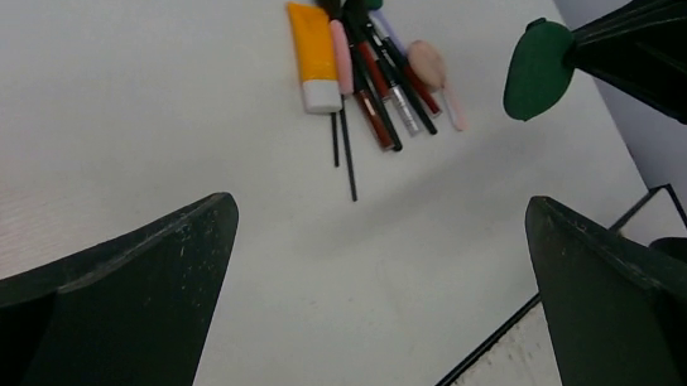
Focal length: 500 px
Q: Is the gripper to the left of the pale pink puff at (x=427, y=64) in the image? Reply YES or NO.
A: YES.
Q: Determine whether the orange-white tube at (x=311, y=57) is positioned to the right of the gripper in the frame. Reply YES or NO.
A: NO.
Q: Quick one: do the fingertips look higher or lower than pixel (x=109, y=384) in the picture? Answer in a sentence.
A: In the picture, the fingertips appear higher than pixel (x=109, y=384).
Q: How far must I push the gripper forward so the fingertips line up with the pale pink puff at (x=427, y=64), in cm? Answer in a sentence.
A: In the gripper's forward direction, the gap from the tips to the pale pink puff at (x=427, y=64) measures 33.7 centimeters.
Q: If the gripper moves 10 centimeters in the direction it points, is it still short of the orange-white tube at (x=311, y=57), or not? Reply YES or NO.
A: YES.
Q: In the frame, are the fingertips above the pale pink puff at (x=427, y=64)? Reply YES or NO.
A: NO.
